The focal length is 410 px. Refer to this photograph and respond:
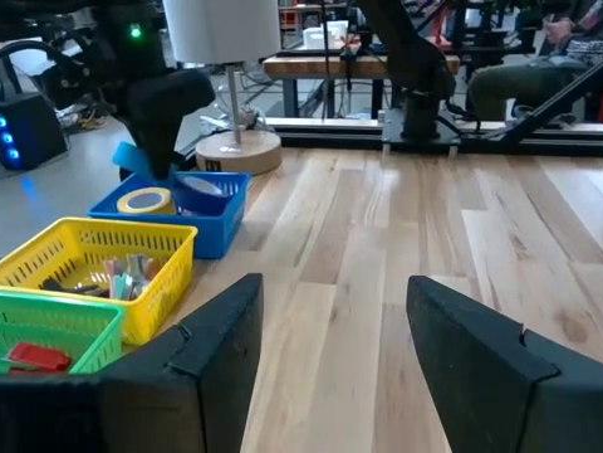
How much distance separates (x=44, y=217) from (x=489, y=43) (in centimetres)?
260.3

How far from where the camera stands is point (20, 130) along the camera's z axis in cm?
281.2

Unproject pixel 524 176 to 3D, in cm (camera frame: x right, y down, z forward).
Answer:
(32.2, -7.2, 58.6)

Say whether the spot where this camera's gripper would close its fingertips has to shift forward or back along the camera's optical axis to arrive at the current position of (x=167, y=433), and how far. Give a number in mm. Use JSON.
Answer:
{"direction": "back", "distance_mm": 60}

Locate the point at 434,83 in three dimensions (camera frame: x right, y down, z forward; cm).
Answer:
(20.5, -22.0, 62.9)

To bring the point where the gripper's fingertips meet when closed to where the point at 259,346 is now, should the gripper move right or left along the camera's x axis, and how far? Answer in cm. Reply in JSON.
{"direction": "left", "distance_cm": 2.0}

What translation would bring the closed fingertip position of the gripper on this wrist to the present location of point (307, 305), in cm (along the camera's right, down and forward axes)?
(-0.5, 5.2, 26.2)

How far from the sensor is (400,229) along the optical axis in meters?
0.477

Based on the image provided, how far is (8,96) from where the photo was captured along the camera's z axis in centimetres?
289.4

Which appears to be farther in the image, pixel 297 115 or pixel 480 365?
pixel 297 115

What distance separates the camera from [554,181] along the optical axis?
22.38 inches

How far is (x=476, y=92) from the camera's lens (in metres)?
2.106

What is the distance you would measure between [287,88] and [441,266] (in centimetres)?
141.7

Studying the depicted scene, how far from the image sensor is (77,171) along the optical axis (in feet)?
9.368

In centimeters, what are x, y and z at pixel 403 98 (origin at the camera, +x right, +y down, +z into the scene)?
(16.7, -20.8, 66.6)

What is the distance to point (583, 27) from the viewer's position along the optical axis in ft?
6.685

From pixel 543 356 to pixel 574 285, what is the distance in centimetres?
38.3

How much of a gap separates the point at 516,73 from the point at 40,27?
2.194m

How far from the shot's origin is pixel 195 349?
0.066 meters

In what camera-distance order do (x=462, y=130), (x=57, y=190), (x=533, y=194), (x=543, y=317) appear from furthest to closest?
(x=57, y=190) → (x=462, y=130) → (x=533, y=194) → (x=543, y=317)

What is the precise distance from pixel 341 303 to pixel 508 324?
29.8 cm

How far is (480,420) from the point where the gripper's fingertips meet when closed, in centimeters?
4.6

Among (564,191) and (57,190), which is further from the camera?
(57,190)

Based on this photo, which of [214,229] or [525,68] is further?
[525,68]

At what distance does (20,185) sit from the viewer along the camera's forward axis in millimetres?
2679

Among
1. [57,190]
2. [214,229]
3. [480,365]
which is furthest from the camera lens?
[57,190]

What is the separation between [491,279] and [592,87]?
0.417 m
